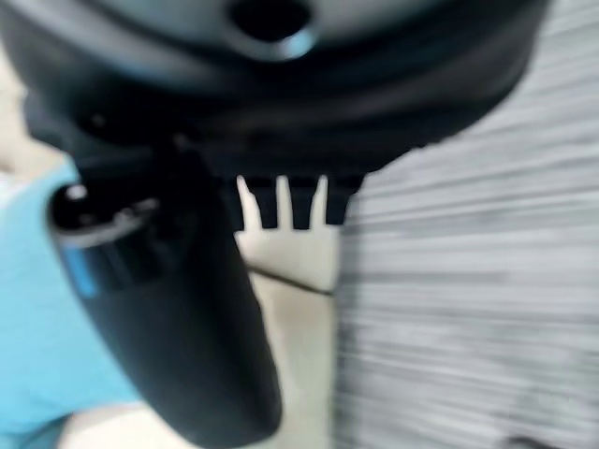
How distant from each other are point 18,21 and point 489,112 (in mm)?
94

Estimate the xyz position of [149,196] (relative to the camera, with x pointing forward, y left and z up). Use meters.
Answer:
(0.060, 0.032, 0.008)

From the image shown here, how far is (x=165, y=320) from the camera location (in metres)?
0.062

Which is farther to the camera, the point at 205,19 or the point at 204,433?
the point at 204,433

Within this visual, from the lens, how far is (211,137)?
61mm

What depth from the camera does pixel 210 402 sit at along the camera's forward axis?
7.3 cm

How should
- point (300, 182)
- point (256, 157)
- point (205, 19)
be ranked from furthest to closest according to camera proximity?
point (300, 182) > point (256, 157) > point (205, 19)

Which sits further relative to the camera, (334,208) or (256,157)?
(334,208)

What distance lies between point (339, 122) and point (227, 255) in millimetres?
40

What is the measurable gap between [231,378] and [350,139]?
0.066m

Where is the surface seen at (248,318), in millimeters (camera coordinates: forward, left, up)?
(76, 14, -23)

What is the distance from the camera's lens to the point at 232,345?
71mm

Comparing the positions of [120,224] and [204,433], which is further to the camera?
[204,433]

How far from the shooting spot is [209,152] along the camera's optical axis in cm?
6.5

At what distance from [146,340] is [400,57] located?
0.256 feet

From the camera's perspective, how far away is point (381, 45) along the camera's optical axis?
0.053 metres

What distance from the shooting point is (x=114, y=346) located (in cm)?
6.2

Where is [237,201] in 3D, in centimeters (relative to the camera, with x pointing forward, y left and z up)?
(13.3, 2.9, 1.5)

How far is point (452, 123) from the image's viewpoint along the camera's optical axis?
62 mm

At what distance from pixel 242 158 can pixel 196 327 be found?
0.041 metres

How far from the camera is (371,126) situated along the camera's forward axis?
0.199ft

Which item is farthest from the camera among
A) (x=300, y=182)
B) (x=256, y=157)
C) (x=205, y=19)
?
(x=300, y=182)
